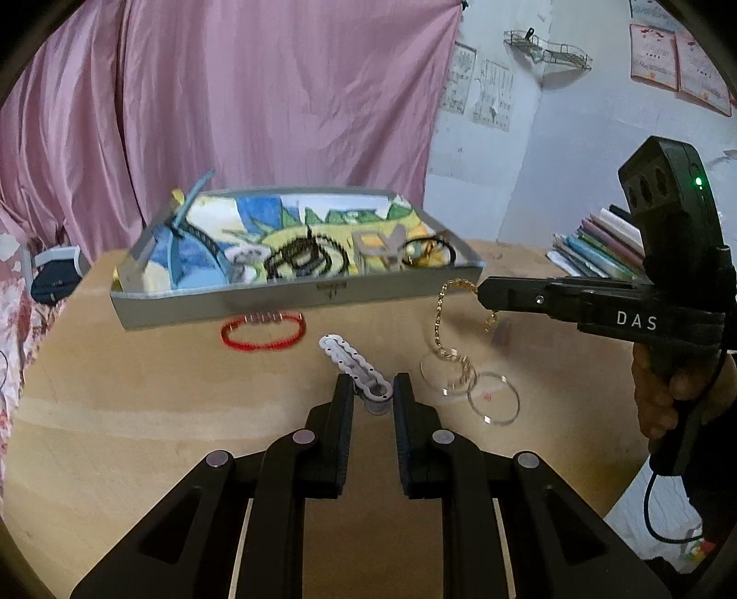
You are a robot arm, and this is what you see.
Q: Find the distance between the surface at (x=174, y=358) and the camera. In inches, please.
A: 6.4 inches, roughly.
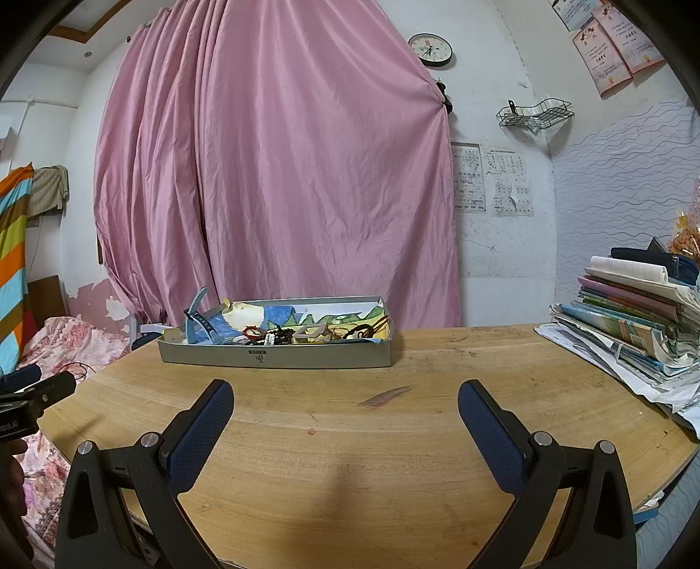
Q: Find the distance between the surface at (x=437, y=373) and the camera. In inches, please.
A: 11.6 inches, roughly.
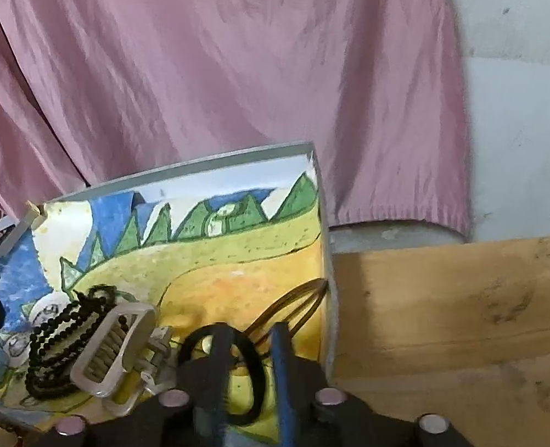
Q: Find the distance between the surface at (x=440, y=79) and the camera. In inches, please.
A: 22.4 inches, roughly.
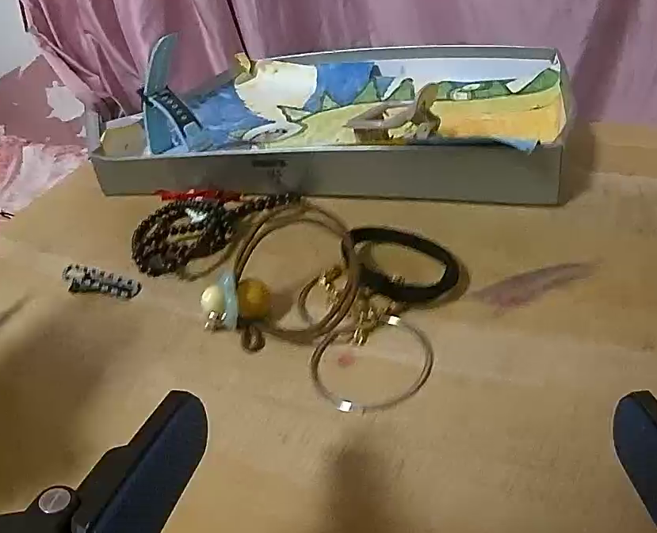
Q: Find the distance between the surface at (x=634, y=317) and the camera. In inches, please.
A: 6.5 inches, roughly.
